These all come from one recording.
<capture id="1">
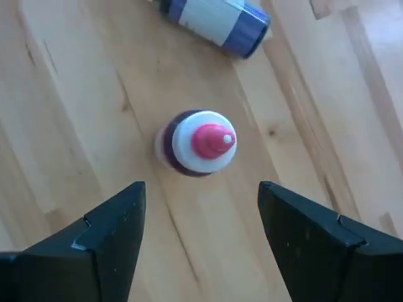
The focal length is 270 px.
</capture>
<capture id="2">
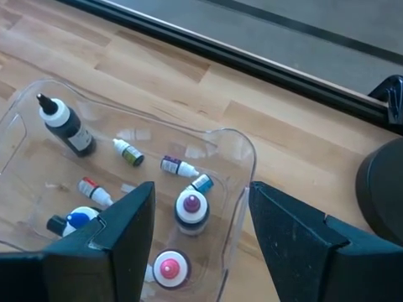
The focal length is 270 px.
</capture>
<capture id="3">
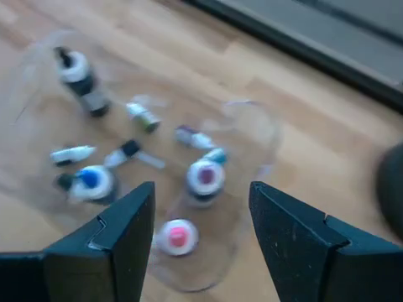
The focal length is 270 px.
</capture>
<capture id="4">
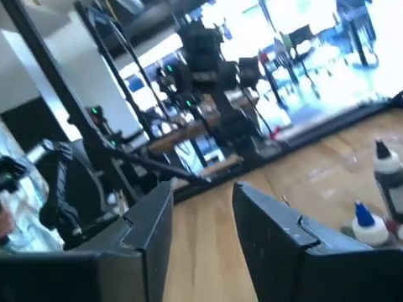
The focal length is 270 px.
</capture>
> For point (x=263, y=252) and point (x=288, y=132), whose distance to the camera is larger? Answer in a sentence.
Point (x=288, y=132) is further.
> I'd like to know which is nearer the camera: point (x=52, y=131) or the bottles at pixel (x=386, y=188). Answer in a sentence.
The bottles at pixel (x=386, y=188) are the nearer one.
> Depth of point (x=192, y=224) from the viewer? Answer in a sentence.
It's 25.0 inches away.
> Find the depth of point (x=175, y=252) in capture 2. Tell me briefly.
Somewhere near 8.9 inches.
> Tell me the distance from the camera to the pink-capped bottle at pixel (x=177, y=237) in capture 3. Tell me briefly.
8.4 inches.
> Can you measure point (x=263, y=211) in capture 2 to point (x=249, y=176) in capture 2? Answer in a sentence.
I'd say 10.6 inches.
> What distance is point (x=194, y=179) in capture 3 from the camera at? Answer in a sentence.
It's 9.2 inches away.
